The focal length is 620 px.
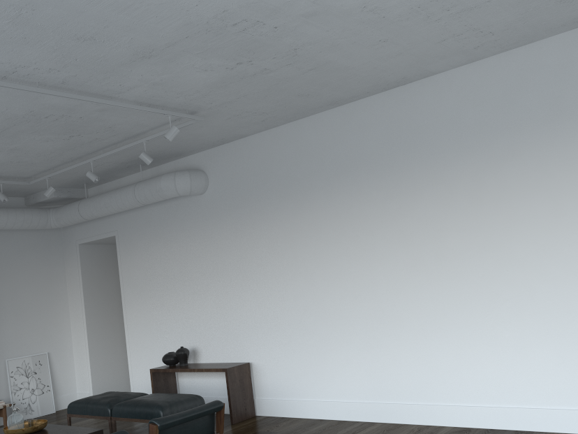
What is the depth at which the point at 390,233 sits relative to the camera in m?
6.07

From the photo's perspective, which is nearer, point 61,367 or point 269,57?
point 269,57

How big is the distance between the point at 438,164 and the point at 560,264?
1388mm

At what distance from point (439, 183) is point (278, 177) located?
1922mm

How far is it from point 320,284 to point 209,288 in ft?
5.57

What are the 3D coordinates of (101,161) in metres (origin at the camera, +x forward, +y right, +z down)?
(7.58, -2.30, -0.68)

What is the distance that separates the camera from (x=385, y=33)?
183 inches

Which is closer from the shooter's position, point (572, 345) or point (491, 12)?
point (491, 12)

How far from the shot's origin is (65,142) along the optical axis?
651cm

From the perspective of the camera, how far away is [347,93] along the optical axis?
6.02 meters

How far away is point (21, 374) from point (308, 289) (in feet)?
15.6

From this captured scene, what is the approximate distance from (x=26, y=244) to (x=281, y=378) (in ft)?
15.3

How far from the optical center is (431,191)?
5.81 m

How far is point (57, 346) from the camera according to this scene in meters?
9.29

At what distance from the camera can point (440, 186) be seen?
575 centimetres

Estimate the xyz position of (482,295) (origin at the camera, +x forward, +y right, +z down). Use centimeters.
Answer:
(550, 172, 70)

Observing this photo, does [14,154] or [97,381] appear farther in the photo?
[97,381]

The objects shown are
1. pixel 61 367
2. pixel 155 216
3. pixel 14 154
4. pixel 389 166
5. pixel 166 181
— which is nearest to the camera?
pixel 389 166

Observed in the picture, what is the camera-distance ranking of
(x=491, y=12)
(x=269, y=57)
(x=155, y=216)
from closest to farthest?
(x=491, y=12) < (x=269, y=57) < (x=155, y=216)

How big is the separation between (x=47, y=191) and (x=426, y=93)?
15.6ft

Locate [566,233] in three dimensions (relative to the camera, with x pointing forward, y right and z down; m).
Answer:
(5.07, 2.26, 0.14)

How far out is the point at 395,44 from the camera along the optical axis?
4880mm

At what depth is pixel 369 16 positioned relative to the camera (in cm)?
428
